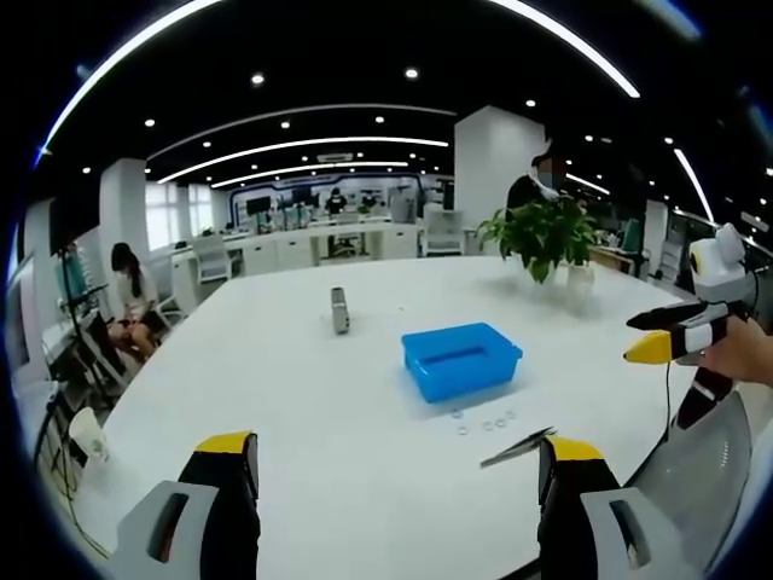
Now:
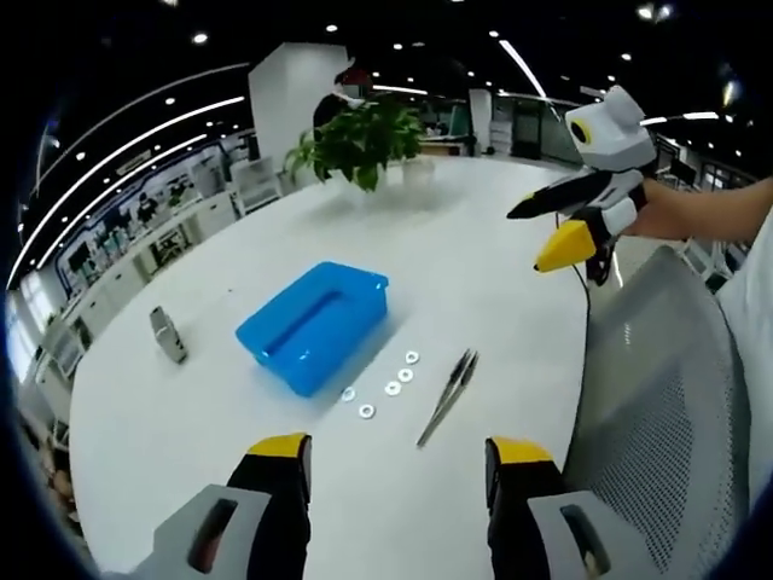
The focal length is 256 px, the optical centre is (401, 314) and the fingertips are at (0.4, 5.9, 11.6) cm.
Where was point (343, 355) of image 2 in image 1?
[467, 390]
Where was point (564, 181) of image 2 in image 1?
[677, 306]
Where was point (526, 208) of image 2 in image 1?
[642, 320]
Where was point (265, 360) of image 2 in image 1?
[413, 366]
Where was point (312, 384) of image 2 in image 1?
[436, 397]
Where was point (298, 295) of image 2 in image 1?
[454, 337]
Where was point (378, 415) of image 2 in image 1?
[469, 436]
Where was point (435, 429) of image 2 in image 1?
[499, 462]
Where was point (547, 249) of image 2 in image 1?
[635, 346]
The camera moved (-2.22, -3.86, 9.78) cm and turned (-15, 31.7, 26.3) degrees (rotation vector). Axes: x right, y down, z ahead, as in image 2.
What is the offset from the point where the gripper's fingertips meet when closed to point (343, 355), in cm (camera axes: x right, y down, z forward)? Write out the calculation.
Same point in image 1: (467, 390)
Lens distortion: small
With the camera's turn undone = (467, 390) rotated by (15, -31.7, -26.3) degrees = (337, 318)
Parallax in y = 318 - 355 = -37 px
Pixels from centre = 318 - 314 = 4 px
Depth = (focal length * move down - pixels from centre * move ahead) / parallax = (256 * (-3.86) - 4 * 9.78) / (-37) = (-988.16 - 39.12) / (-37) = -1027.28 / (-37) = 27.8 cm
Right of the camera ~ -6.4 cm
Down from the camera ~ 4.6 cm
From the fingertips = (right, down, depth) - fingertips = (-6.4, 4.6, 27.8) - (0.4, 5.9, 11.6) = (-6.8, -1.3, 16.2) cm
Between the fingers? no
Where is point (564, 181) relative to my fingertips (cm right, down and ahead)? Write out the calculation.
Same point in image 1: (677, 306)
Lens distortion: too large to triangulate
Estimated depth ~ 19.7 cm
Right of the camera ~ 16.8 cm
Down from the camera ~ -13.7 cm
From the fingertips = (right, down, depth) - fingertips = (16.8, -13.7, 19.7) - (0.4, 5.9, 11.6) = (16.4, -19.6, 8.1) cm
Between the fingers? no
